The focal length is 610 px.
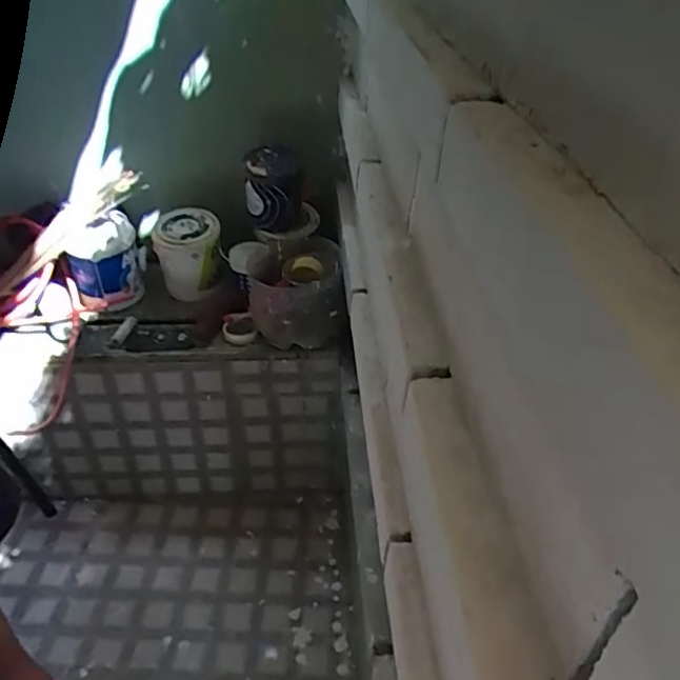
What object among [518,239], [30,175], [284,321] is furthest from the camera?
[30,175]

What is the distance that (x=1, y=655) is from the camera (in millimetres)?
399

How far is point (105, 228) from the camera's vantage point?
5.052ft

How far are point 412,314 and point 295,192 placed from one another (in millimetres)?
741

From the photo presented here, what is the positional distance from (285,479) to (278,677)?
0.53 metres

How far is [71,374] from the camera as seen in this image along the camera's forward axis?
149.8 centimetres

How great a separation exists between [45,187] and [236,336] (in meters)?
0.64

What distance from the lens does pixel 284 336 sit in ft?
4.88

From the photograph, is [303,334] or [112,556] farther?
[112,556]

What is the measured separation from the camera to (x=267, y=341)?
150.9cm

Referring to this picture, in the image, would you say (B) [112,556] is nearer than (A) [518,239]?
No

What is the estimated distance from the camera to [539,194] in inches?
15.62

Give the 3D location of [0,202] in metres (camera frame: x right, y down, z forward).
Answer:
(-0.924, -0.374, 1.668)

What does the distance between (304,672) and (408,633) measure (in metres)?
0.90

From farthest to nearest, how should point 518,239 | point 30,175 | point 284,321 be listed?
point 30,175
point 284,321
point 518,239

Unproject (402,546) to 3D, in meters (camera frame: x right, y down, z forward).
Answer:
(0.082, 0.270, 0.800)

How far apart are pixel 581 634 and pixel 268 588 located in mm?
1400

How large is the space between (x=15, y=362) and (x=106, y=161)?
1.817 ft

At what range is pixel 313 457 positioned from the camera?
1.81 meters

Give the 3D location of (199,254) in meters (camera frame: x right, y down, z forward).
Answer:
(-0.354, -0.216, 1.543)

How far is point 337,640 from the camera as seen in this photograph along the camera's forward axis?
5.034 ft

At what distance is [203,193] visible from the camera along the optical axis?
1.57 metres

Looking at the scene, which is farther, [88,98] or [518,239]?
[88,98]
